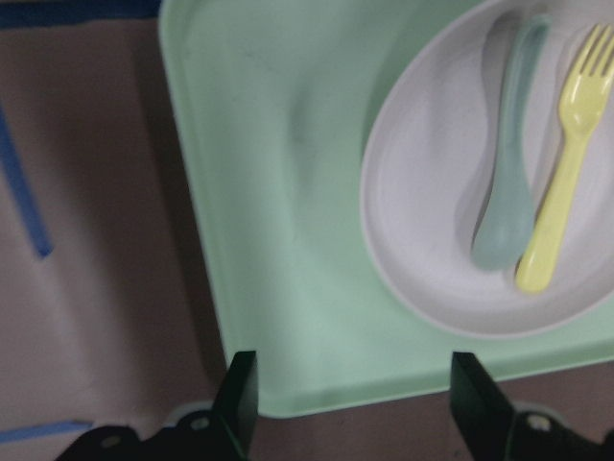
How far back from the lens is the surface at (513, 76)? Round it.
Looks like 25 centimeters.

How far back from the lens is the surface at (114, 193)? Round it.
Looks like 24 centimeters.

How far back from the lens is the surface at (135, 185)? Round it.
Looks like 24 centimeters.

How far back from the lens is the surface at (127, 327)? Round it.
Looks like 27 centimeters.

